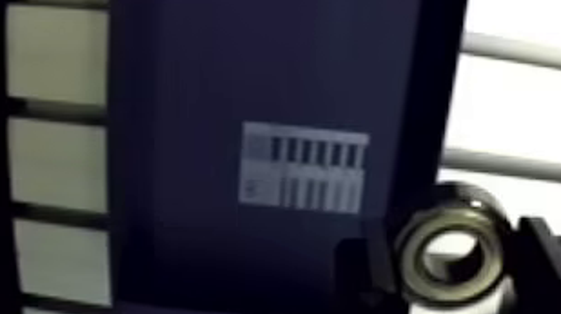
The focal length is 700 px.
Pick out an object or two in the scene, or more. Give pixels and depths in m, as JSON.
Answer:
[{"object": "dark tray", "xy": [273, 28], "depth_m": 0.263}, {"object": "bearing", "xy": [452, 247], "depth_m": 0.180}]

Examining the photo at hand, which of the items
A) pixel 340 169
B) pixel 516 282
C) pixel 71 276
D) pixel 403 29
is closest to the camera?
pixel 516 282

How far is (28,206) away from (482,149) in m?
0.205

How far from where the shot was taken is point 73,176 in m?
0.298

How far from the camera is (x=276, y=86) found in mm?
272

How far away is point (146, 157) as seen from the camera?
282 mm

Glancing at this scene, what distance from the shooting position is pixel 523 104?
0.275 meters

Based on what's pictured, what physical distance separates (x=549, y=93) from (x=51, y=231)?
0.748 ft

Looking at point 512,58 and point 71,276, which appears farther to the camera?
point 71,276

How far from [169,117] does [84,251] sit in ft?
0.272

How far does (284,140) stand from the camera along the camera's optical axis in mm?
279

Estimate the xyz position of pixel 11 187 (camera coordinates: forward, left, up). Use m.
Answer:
(0.303, 0.123, -0.013)

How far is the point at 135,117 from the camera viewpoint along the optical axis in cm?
27.3

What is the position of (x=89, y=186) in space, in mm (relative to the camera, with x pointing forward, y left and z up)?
(299, 84, -12)

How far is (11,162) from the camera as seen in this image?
0.297m

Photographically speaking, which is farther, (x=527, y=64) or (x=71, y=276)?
(x=71, y=276)

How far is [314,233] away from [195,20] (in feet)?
0.333

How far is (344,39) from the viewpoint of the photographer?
0.864 feet
